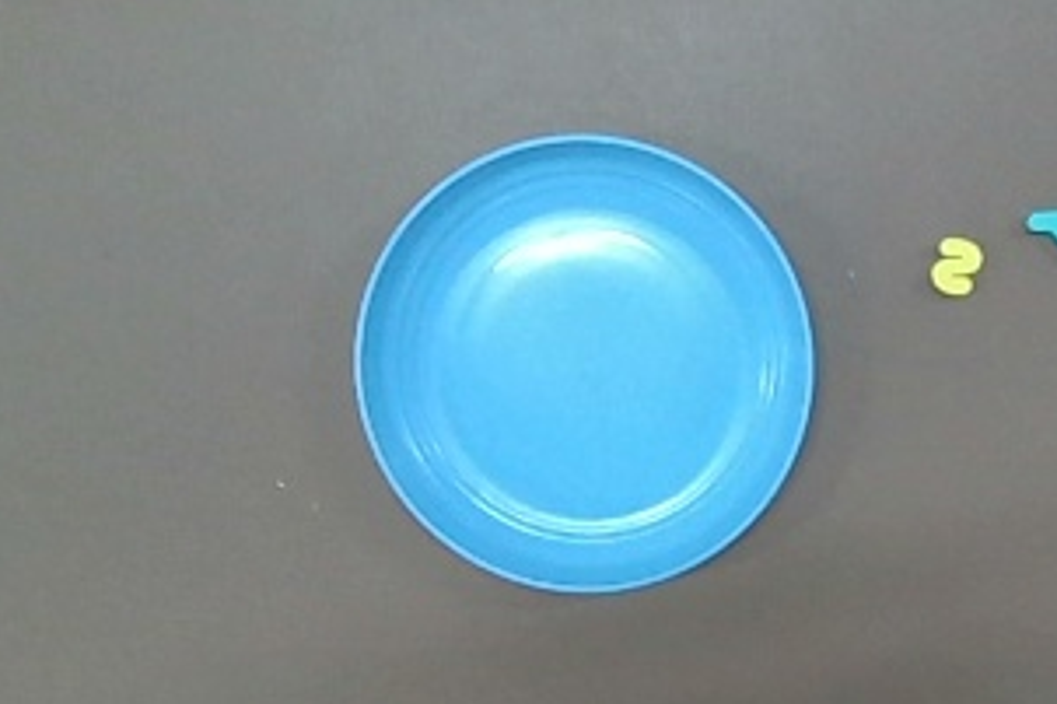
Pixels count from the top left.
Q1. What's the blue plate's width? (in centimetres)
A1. 19.7 cm or so.

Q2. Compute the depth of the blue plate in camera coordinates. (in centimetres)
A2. About 60.0 cm from the camera.

